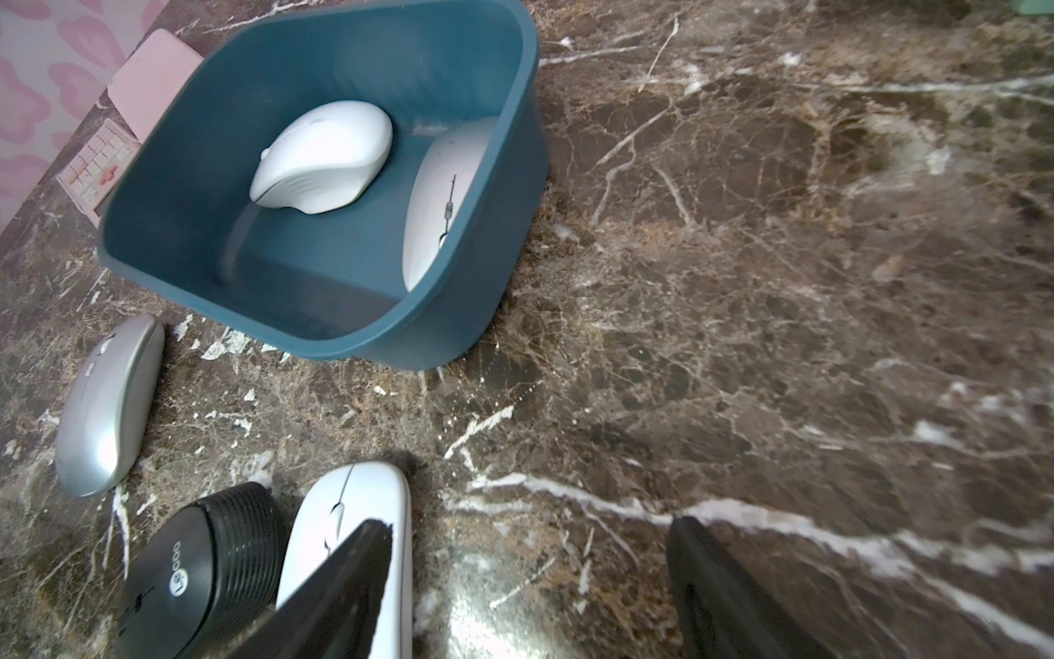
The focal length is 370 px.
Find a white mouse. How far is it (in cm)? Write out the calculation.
Location: (320, 163)
Endpoints: (277, 207), (377, 107)
Span in the image = √((377 − 277)² + (207 − 107)²) = 141 px
Actual span ≈ 9.2 cm
Distance = focal length × actual span / span in the image = 370 × 9.2 / 141 = 24.1 cm
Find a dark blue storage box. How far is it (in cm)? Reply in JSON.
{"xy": [441, 60], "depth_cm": 19.6}
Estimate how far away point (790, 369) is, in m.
0.14
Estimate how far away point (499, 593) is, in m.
0.14
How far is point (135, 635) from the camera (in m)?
0.16
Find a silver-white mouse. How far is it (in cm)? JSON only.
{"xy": [111, 394], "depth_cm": 22.5}
